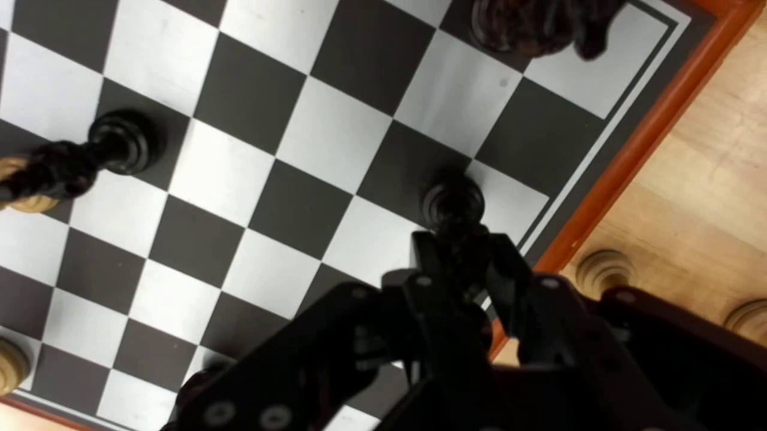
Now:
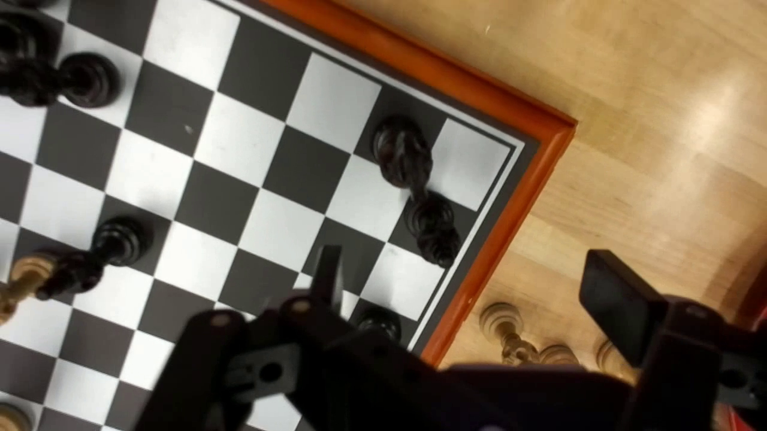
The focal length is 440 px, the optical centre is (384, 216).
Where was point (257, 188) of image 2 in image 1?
[304, 75]
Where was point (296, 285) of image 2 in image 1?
[349, 211]
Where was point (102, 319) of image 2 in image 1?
[105, 243]
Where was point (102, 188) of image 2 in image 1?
[99, 68]
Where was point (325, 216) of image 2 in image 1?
[392, 119]
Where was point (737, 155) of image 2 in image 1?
out of view
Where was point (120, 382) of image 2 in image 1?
[129, 320]
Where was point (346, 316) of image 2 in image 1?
[410, 255]
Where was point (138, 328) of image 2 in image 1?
[149, 256]
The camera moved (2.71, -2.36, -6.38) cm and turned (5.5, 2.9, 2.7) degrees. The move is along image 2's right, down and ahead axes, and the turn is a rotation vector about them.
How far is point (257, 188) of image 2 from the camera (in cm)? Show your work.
Match in image 1: (304, 75)
Lens distortion: small
Without the rotation = (304, 75) rotated by (-5.5, -2.9, -2.7) degrees = (278, 123)
Parallax in y = 123 − 188 = -65 px
Pixels from centre = 123 − 216 = -93 px
Depth = (focal length × move down − pixels from centre × move ahead) ÷ parallax = (440 × (-2.36) − (-93) × (-6.38)) ÷ (-65) = (-1038.4 − 593.34) ÷ (-65) = -1631.74 ÷ (-65) = 25.1 cm
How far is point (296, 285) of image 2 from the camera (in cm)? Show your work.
Match in image 1: (349, 211)
Lens distortion: small
Without the rotation = (349, 211) rotated by (-5.5, -2.9, -2.7) degrees = (327, 256)
Parallax in x = 327 − 296 = 31 px
Pixels from centre = 327 − 384 = -57 px
Depth = (focal length × move right − pixels from centre × move ahead) ÷ parallax = (440 × 2.71 − (-57) × (-6.38)) ÷ 31 = (1192.4 − 363.66) ÷ 31 = 828.74 ÷ 31 = 26.7 cm
